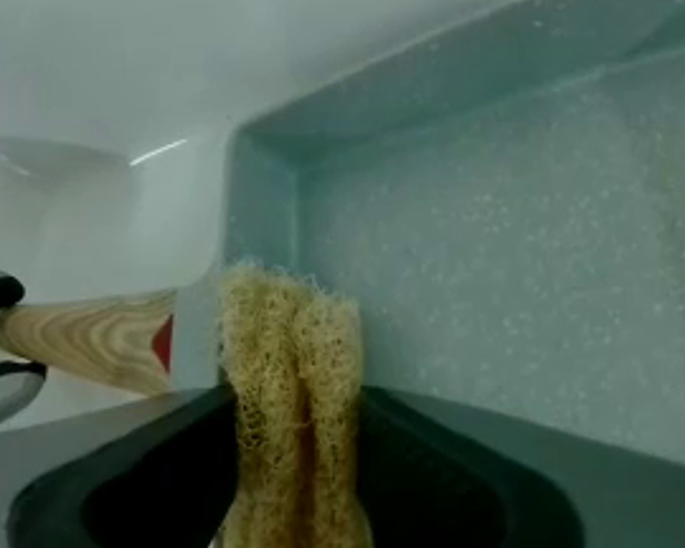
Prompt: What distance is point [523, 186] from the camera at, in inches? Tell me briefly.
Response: The camera sees point [523, 186] at a depth of 4.4 in.

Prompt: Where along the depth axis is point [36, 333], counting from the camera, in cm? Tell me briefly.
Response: Point [36, 333] has a depth from the camera of 14.4 cm.

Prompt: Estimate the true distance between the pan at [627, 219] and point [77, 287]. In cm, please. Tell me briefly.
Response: Point [77, 287] lies at a distance from the pan at [627, 219] of about 28.7 cm.

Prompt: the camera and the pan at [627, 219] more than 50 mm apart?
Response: Yes.

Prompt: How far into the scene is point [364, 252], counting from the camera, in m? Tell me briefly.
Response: Seen from the camera, point [364, 252] lies at a depth of 0.135 m.

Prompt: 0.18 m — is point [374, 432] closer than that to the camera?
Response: Yes.

